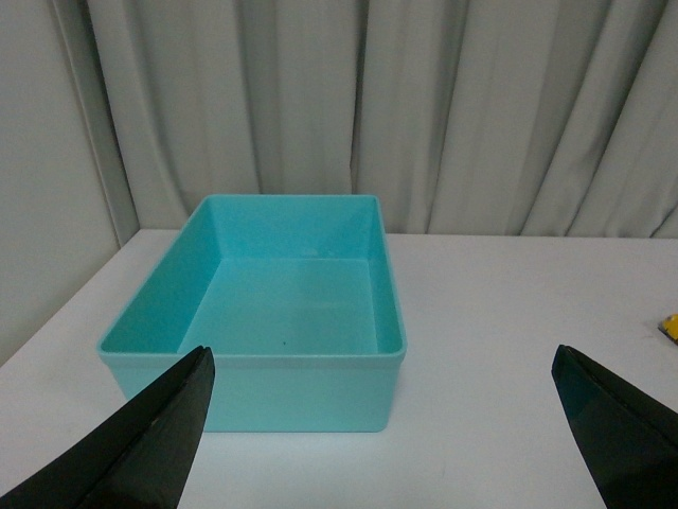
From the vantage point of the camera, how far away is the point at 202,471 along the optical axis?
338mm

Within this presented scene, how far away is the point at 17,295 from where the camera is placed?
0.462 m

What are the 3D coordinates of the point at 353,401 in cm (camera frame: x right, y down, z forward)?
(1.2, 11.4, 34.4)

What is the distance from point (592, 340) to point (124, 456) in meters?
0.532

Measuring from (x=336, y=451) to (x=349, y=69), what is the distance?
0.421 m

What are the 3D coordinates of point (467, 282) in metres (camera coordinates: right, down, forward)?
(0.188, 0.032, 0.615)

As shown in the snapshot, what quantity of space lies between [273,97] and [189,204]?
7.76 inches

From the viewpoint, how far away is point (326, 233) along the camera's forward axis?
0.603 meters

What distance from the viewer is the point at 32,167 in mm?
484

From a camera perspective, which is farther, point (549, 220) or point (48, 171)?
point (549, 220)

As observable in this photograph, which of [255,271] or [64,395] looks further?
[255,271]

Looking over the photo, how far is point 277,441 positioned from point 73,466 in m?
0.325

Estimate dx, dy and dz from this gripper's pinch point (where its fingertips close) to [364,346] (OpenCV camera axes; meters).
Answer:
(0.020, 0.072, 0.361)

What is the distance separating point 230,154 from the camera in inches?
22.06

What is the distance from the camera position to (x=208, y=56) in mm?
495

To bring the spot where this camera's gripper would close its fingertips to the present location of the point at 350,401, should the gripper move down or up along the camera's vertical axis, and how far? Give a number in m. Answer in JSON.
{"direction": "down", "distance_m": 0.093}

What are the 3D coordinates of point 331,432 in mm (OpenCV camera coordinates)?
(-7, 151, 372)

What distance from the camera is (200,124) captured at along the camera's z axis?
0.544m

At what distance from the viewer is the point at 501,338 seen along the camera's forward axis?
0.486 meters

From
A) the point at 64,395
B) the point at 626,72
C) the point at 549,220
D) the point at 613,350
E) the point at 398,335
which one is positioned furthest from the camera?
the point at 549,220

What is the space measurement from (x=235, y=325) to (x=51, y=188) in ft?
0.933

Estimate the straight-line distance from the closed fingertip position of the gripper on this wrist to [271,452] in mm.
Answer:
296

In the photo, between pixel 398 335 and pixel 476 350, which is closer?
pixel 398 335

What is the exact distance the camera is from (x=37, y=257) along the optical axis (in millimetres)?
490

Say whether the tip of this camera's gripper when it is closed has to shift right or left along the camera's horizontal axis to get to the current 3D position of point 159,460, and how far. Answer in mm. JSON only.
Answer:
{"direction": "left", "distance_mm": 41}

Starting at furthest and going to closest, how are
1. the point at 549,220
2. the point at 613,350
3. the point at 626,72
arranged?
the point at 549,220
the point at 626,72
the point at 613,350

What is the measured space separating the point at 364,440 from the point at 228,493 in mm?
118
